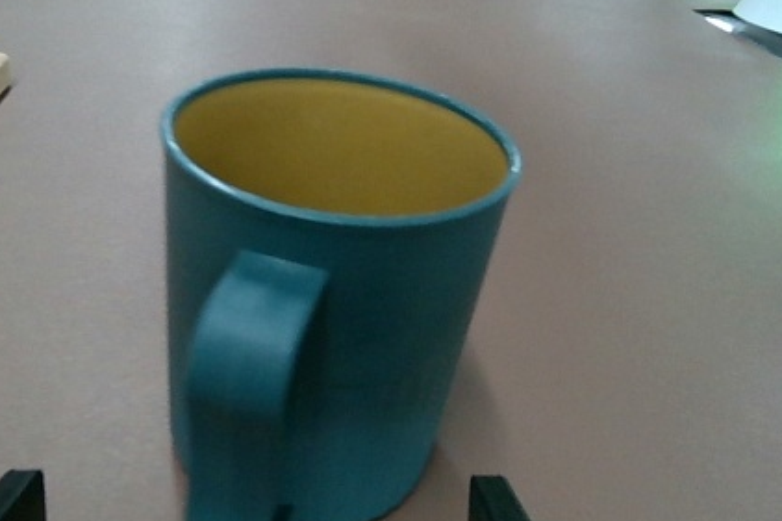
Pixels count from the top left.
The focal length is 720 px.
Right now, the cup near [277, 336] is 0.06 m from the gripper tips.
